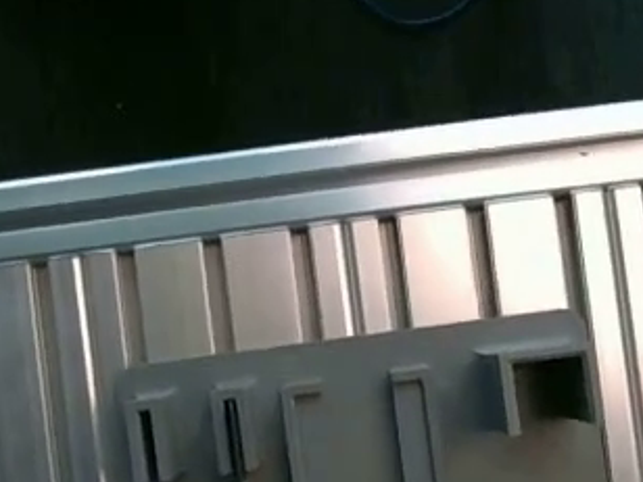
<question>What's the range from the camera to the dark floor seen at (38,7) in centimetres? Answer in JSON.</question>
<answer>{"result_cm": 124.3}</answer>
<question>What's the camera depth reading for the spot at pixel (132,382) in centimetres? Answer in JSON.</question>
<answer>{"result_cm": 36.4}</answer>
<question>Please report the distance between the lens and the spot at pixel (94,220). Use centimetres. Answer in JSON.</question>
<answer>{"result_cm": 38.1}</answer>
